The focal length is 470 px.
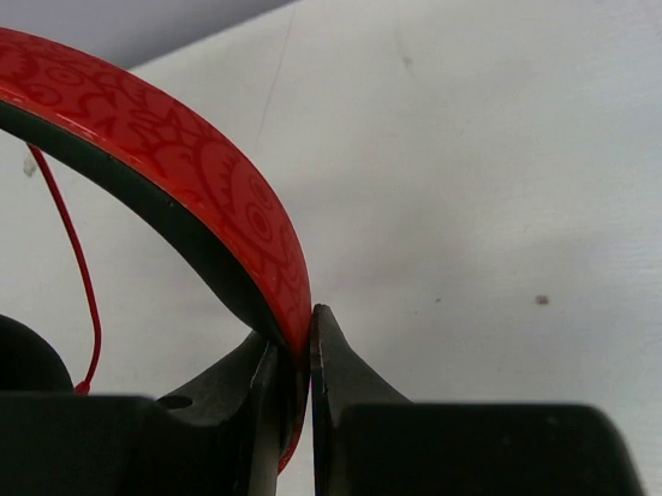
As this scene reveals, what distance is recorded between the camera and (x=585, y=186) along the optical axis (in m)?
0.246

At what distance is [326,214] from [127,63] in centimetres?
24.7

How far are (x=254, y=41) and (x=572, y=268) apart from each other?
26.4 centimetres

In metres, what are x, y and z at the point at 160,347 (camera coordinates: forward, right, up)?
(0.371, -0.137, -0.080)

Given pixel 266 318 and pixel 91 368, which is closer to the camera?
pixel 266 318

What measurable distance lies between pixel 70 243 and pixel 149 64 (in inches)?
7.00

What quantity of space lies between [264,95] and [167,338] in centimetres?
20.1

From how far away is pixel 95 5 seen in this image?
1.103 feet

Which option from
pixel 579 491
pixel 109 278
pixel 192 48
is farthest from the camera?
pixel 109 278

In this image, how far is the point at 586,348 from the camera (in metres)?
0.241

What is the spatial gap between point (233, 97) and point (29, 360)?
24.3 cm

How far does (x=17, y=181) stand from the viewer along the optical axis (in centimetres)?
47.2

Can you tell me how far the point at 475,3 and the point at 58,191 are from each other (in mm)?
388

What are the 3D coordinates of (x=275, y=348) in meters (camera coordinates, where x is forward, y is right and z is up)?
(0.109, -0.013, -0.024)

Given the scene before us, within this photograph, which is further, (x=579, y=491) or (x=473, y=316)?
(x=473, y=316)

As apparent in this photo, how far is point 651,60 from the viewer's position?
0.237 m

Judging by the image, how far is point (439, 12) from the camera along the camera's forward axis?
0.287 m

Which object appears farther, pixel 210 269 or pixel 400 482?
pixel 210 269

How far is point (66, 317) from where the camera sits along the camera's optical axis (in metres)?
0.426

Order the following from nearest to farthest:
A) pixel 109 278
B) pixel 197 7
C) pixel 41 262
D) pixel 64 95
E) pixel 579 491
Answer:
1. pixel 579 491
2. pixel 64 95
3. pixel 197 7
4. pixel 109 278
5. pixel 41 262

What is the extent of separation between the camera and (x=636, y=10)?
242 mm

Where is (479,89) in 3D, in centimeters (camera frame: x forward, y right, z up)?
(27.4, 8.5, 9.1)

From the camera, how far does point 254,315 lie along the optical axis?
0.349ft
